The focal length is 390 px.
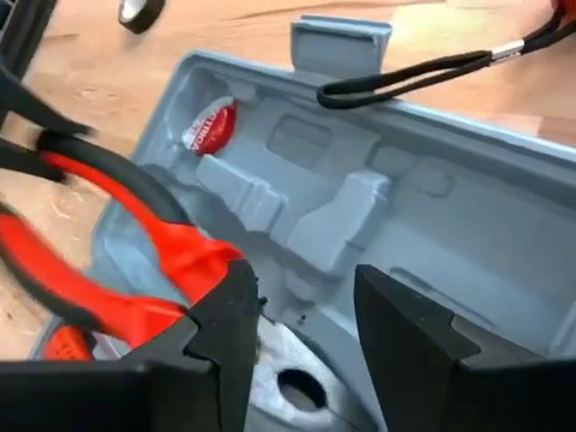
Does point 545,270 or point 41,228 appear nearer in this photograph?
point 545,270

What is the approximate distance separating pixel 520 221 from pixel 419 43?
0.079 meters

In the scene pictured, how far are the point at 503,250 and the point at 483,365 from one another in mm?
70

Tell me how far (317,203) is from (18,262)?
0.353 feet

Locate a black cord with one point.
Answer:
(418, 72)

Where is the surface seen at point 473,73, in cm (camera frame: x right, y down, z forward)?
(6.4, -4.9, 13.7)

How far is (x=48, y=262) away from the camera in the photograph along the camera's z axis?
12.6 cm

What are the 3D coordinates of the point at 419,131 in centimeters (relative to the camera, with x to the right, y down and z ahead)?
(4.3, -2.7, 12.8)

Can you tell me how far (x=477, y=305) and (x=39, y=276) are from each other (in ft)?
0.446

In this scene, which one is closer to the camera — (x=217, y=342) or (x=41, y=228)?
(x=217, y=342)

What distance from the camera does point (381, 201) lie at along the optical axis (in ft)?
0.447

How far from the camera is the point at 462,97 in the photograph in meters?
0.137

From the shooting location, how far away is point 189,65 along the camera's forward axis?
20.4 cm

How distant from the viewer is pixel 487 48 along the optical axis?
0.137 metres

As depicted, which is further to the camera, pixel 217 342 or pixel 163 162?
pixel 163 162

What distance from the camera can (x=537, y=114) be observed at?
12.2cm

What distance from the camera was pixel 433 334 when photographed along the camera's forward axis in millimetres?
68

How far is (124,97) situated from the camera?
282 millimetres
